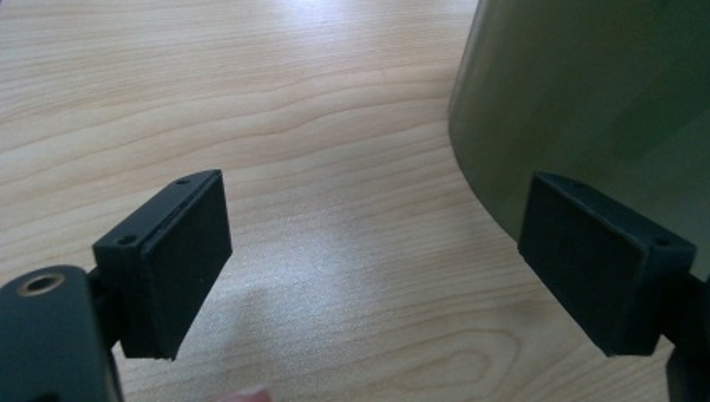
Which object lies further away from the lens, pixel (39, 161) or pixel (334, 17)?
pixel (334, 17)
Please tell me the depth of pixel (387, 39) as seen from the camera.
0.208 m
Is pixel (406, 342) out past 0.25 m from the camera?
nope
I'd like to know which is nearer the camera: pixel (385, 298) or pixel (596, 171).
pixel (596, 171)
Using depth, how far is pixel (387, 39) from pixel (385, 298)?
0.149 m
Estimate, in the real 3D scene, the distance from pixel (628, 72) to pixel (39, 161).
0.201 m
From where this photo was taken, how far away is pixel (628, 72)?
0.081 m
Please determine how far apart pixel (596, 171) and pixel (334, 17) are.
0.173 m
